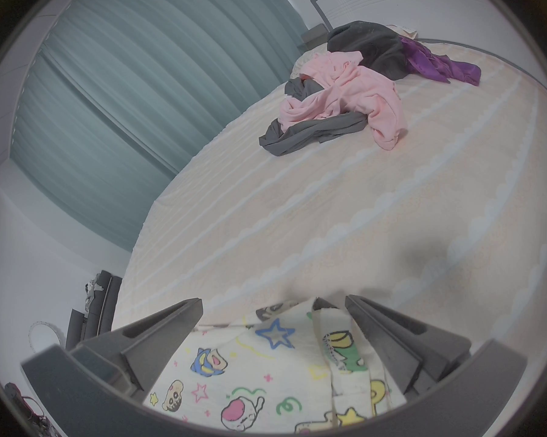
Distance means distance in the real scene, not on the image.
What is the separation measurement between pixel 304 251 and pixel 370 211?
0.258 ft

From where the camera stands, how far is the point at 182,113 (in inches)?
40.47

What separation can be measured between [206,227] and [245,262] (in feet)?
0.523

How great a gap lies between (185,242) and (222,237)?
0.146 metres

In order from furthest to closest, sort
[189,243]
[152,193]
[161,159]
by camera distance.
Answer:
[152,193], [161,159], [189,243]

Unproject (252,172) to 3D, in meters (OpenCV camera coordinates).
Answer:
(-0.045, -0.098, 0.326)

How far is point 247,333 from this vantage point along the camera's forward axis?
0.339 ft

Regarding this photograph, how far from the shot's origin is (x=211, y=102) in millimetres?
1043

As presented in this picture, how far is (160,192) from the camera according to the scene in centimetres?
140.3

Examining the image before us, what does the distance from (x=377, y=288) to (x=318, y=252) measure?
0.209 ft

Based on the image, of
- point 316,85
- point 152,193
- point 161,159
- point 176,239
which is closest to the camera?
point 316,85

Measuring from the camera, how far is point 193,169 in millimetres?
762

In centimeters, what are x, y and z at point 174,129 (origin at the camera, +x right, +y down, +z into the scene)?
(-83.0, -76.2, 108.9)

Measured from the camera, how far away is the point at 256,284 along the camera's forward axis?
0.170 metres

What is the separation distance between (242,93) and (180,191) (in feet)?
3.220

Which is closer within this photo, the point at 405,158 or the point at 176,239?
the point at 405,158

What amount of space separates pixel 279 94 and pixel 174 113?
94.5cm

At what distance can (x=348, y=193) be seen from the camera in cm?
16.7

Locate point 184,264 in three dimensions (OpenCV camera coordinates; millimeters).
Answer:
(-185, 94, 291)

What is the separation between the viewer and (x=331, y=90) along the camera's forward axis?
8.32 inches

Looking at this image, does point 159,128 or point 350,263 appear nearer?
point 350,263

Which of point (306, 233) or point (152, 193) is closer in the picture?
point (306, 233)

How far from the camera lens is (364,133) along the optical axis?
0.203 m
